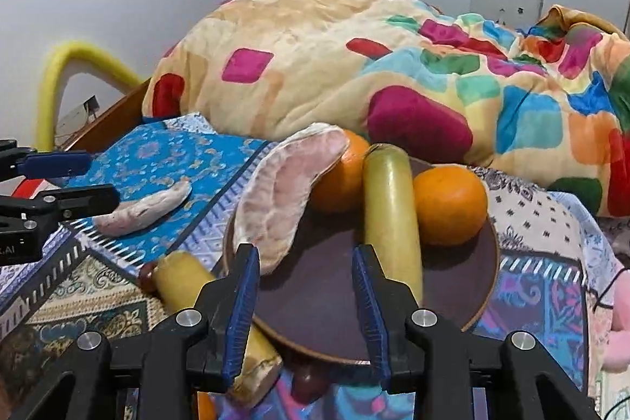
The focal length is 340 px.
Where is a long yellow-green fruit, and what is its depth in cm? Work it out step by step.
Position in the image: (389, 194)
Edges: (364, 228), (417, 222)
Apparent size = √((417 - 364)² + (228 - 222)²) = 53 px
Real size ≈ 3.2 cm
Distance = focal length · real size / apparent size = 340 · 3.2 / 53 = 20.5 cm
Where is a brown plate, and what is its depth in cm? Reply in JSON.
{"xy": [304, 307], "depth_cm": 19.8}
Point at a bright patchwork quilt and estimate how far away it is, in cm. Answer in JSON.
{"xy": [564, 106], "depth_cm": 43.4}
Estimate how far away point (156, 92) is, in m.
0.702
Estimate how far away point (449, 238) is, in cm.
20.7
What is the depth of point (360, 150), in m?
0.245
